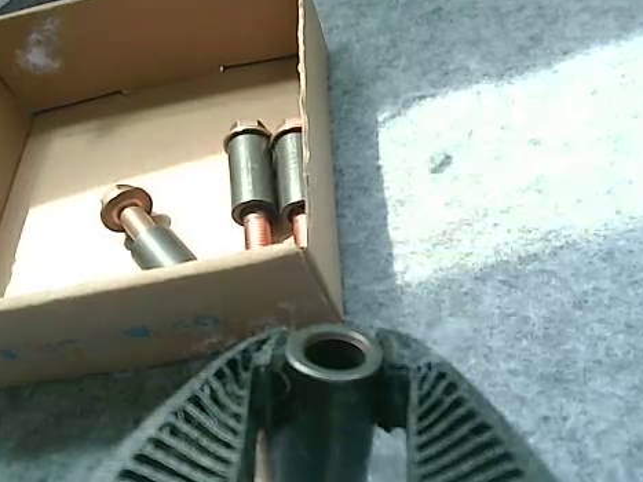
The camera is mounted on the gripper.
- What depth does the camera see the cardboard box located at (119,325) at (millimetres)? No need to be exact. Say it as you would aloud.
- one hundred ninety-nine millimetres
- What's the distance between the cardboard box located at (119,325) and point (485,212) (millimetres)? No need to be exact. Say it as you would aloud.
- one hundred thirty millimetres
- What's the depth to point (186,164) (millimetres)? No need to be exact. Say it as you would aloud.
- two hundred seventy-six millimetres
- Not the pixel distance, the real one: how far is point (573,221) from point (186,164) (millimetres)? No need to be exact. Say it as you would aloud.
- one hundred sixty-three millimetres
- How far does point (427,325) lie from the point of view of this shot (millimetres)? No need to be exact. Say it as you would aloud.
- two hundred four millimetres
